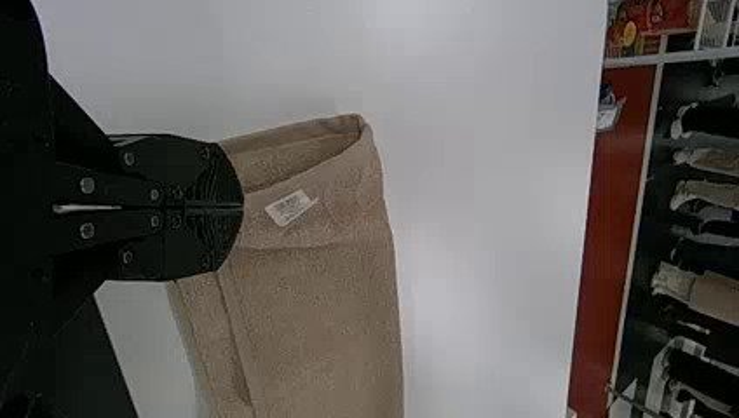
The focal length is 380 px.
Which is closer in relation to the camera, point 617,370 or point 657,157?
point 657,157

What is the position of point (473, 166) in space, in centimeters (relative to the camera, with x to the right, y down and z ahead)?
(10.9, -4.3, 39.9)

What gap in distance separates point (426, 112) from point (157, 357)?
0.950ft

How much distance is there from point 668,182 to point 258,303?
374.6 centimetres

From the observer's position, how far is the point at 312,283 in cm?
30.2

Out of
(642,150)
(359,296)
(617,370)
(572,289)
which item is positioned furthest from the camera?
(617,370)

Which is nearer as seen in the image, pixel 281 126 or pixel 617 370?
pixel 281 126

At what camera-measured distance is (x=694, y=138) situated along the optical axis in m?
3.039

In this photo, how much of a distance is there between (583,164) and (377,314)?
0.386 metres

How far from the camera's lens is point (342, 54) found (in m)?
0.286

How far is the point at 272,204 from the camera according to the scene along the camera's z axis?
24.5 cm

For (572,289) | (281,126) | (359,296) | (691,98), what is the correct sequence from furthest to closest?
(691,98)
(572,289)
(359,296)
(281,126)

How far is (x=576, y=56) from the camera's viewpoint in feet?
1.529

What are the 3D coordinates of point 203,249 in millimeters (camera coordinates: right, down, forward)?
(-69, 18, 156)

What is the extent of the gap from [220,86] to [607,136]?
2587 mm

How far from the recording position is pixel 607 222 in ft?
8.379

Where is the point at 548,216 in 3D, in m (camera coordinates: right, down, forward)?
(0.241, 0.013, 0.508)

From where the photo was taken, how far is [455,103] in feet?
1.198

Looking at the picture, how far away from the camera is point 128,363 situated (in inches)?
9.85

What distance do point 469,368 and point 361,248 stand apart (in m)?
0.273

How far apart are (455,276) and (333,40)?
10.82 inches

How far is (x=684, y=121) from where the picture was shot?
2.924 metres

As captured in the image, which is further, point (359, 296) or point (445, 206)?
point (445, 206)
